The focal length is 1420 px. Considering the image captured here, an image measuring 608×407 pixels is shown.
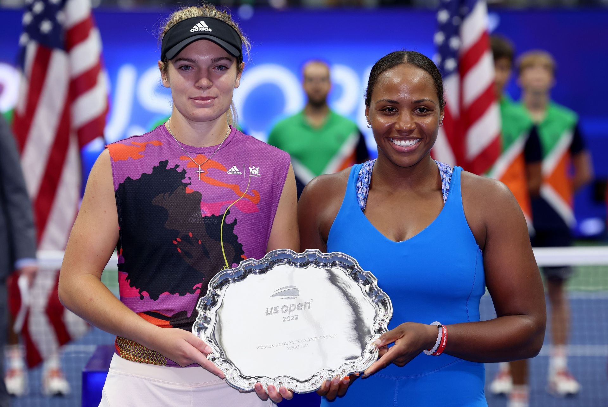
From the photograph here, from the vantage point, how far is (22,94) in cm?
1114

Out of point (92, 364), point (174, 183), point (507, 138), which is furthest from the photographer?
point (507, 138)

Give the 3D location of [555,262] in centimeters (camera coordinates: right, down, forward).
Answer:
(155, 36, 875)

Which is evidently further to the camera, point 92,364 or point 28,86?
point 28,86

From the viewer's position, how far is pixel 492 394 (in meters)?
11.3

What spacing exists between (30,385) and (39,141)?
2014mm

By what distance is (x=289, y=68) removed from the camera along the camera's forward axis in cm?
2112

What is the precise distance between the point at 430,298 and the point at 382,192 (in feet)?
1.52

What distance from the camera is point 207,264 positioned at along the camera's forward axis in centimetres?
405

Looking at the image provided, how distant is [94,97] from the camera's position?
11.0 metres

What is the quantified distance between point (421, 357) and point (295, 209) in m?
0.60

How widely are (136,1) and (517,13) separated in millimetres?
6233

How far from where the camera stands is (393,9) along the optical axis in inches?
859

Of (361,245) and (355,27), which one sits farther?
(355,27)

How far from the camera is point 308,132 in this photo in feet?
41.6

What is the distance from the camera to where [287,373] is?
4.00 meters

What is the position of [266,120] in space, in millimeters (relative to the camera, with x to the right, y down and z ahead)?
(-556, -1215, 20812)

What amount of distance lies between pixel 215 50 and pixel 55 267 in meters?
4.93

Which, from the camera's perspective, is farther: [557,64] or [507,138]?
[557,64]

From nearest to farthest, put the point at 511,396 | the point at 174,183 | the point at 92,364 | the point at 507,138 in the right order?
the point at 174,183
the point at 92,364
the point at 511,396
the point at 507,138

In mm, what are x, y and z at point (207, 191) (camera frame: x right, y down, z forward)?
(-279, -36, 4117)

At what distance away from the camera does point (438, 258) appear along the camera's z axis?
14.0ft

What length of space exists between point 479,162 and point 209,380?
7.16 metres
